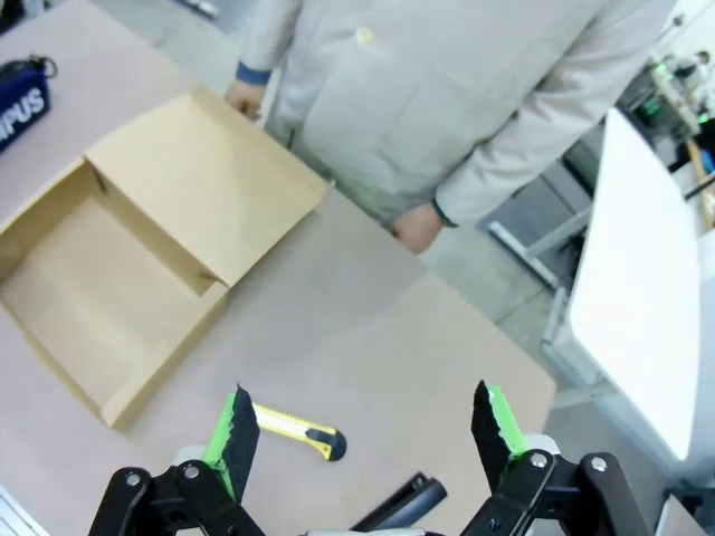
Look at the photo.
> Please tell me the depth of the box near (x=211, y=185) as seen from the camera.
Approximately 43.2 centimetres.
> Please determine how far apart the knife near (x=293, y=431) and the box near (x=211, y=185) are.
Approximately 29.1 centimetres.
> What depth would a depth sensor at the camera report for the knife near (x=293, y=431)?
Approximately 43.5 centimetres.
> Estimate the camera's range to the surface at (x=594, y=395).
Approximately 86.5 centimetres.
